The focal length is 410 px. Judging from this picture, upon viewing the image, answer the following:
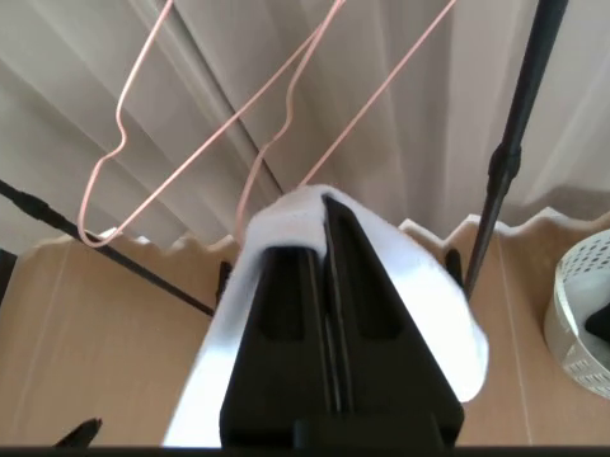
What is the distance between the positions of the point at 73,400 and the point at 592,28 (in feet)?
5.711

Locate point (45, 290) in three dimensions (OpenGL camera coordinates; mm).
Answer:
(-1109, -264, -1712)

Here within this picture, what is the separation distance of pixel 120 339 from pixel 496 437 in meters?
1.260

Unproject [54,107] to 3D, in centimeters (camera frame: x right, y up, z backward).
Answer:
(-55.2, 26.8, -88.3)

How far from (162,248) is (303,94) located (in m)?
1.029

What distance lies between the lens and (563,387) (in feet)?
3.622

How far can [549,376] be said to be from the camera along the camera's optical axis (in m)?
1.124

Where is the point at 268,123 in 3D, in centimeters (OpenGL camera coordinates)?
(-7.5, 22.1, -87.2)

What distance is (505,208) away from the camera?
1.193 meters

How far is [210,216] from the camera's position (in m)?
1.342

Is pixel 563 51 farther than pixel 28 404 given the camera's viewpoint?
No

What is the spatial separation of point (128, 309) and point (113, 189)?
56.2cm

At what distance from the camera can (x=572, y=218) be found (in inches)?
49.58

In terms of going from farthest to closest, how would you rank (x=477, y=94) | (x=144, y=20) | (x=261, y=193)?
1. (x=261, y=193)
2. (x=477, y=94)
3. (x=144, y=20)

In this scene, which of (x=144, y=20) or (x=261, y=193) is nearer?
(x=144, y=20)

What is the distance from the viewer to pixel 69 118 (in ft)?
2.963

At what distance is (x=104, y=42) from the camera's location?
2.314 feet

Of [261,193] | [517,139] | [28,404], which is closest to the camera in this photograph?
[517,139]

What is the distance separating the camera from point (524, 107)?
0.394 m

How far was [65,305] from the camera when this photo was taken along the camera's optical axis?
1.647 m

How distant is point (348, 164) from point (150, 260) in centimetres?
98.9

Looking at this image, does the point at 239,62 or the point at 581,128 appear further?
the point at 581,128

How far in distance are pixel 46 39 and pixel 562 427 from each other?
1434 mm
